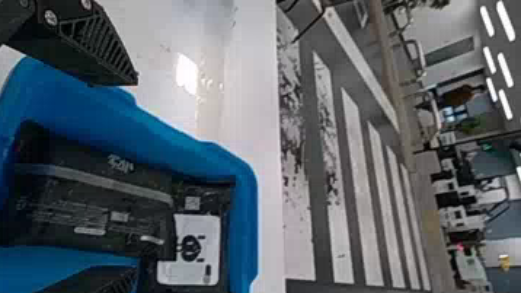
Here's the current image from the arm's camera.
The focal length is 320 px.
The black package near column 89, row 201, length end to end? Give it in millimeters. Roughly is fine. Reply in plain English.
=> The overall length of the black package near column 89, row 201 works out to 127 mm.
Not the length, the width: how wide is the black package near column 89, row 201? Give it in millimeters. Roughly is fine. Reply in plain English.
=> Edge to edge, the black package near column 89, row 201 spans 79 mm.
